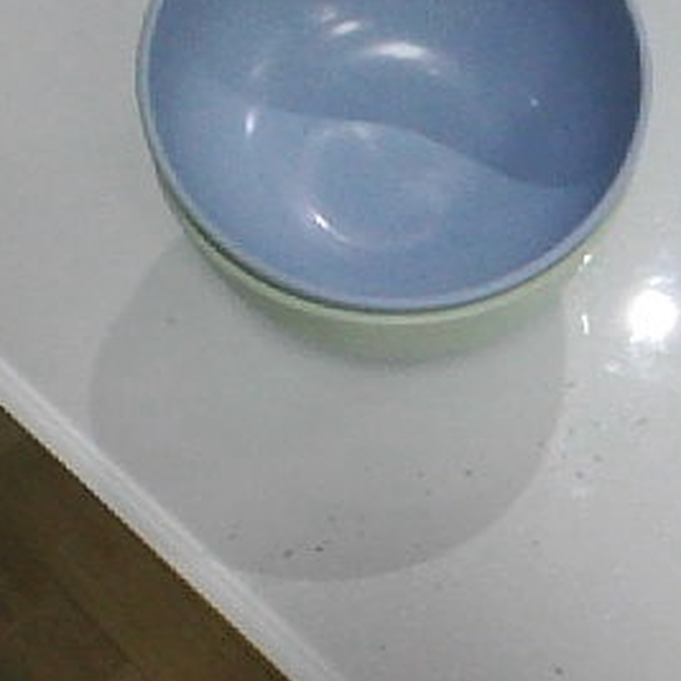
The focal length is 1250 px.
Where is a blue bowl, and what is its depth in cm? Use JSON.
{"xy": [394, 70], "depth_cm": 38.7}
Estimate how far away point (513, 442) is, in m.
0.364
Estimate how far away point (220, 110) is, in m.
0.363
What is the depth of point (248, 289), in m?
0.327
